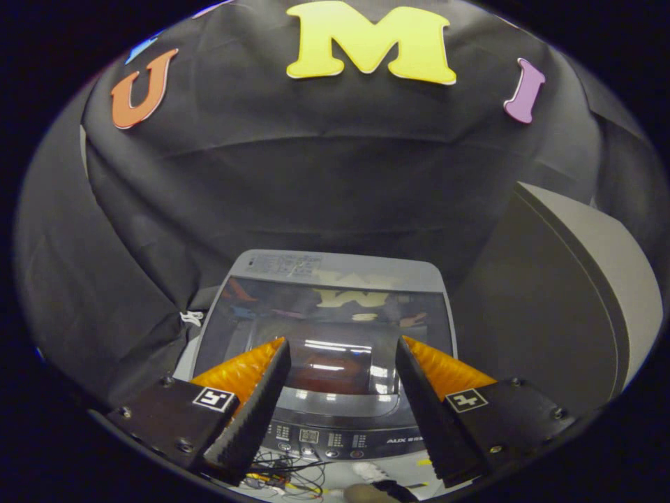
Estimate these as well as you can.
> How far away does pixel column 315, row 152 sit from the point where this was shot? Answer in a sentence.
Along the camera's viewing axis, pixel column 315, row 152 is 18.9 inches out.
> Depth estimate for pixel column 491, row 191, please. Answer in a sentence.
The scene depth at pixel column 491, row 191 is 21.8 inches.
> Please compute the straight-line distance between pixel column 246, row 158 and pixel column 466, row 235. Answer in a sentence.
Going straight from pixel column 246, row 158 to pixel column 466, row 235 covers 29.4 inches.
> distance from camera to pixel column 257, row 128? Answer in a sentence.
The photo places pixel column 257, row 128 at a depth of 16.5 inches.
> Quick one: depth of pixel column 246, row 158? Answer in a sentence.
The depth of pixel column 246, row 158 is 19.1 inches.
